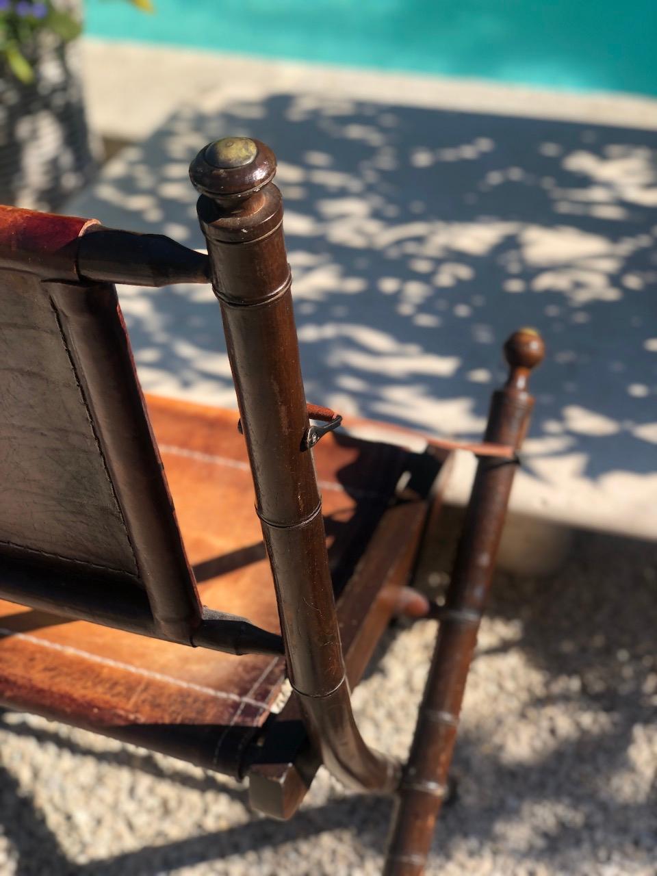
To grasp the rounded wooden knob at (232, 168), the gripper must open about 4.2 cm.
